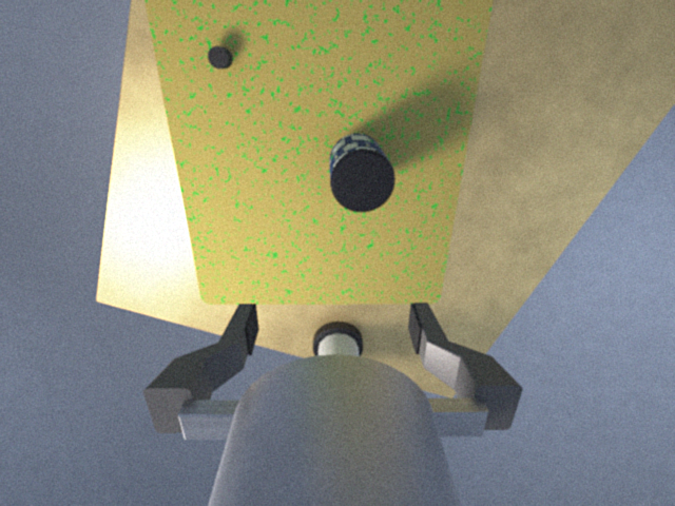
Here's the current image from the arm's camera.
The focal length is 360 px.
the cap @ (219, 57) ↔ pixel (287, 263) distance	29.5cm
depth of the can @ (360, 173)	40.4cm
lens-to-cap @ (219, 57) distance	42.3cm
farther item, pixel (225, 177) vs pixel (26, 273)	pixel (26, 273)
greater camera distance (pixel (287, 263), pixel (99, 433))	pixel (99, 433)
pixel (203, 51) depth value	44.1cm
